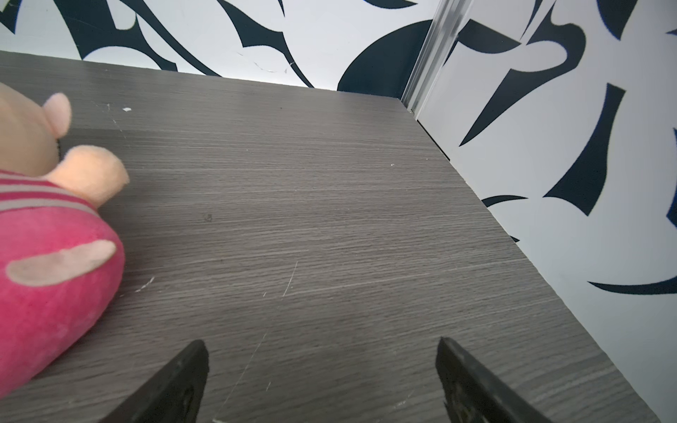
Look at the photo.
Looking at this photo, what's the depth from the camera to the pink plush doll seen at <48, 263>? 92 mm.
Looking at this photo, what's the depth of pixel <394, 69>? 445 mm.
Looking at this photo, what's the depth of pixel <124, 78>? 306 mm.
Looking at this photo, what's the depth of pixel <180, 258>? 168 mm.
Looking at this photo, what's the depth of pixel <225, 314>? 151 mm.
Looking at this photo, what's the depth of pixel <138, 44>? 342 mm.
